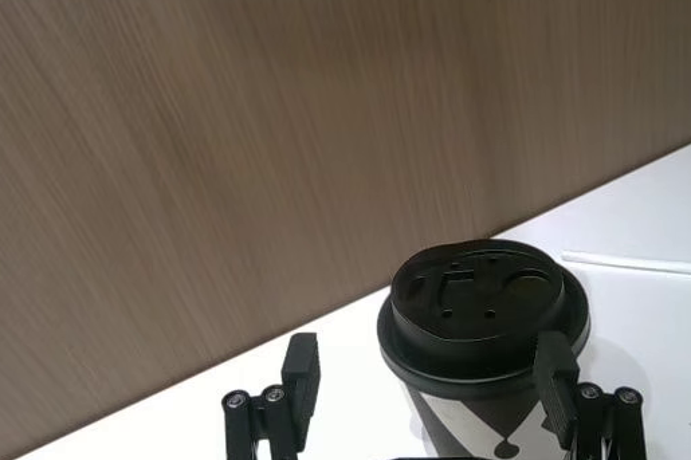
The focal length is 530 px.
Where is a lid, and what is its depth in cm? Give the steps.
Pixel: (464, 313)
Edges: (378, 333), (587, 302)
Size in pixels = √((587 - 378)² + (333 - 302)²) = 211 px
Physical size ≈ 8.0 cm
Distance from the camera = focal length × physical size / size in pixels = 530 × 8.0 / 211 = 20.1 cm
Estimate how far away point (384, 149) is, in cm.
38.1
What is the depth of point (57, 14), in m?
0.26
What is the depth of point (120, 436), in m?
0.34
